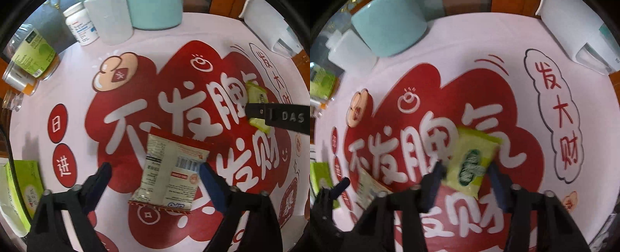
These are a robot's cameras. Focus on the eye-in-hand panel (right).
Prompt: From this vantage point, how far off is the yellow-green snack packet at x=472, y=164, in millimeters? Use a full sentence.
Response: From the lens, the yellow-green snack packet at x=472, y=164 is about 107 mm away.

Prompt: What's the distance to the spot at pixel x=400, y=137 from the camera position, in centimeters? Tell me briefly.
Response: The depth of the spot at pixel x=400, y=137 is 13.3 cm.

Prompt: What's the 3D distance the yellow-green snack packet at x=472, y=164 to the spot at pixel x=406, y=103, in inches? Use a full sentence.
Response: The distance from the yellow-green snack packet at x=472, y=164 to the spot at pixel x=406, y=103 is 4.5 in.

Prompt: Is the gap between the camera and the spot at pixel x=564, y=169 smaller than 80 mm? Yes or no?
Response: no

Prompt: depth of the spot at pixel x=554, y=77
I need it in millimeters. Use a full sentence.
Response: Seen from the camera, the spot at pixel x=554, y=77 lies at a depth of 133 mm.

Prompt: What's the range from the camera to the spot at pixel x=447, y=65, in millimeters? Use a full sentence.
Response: In camera coordinates, the spot at pixel x=447, y=65 has a depth of 141 mm.

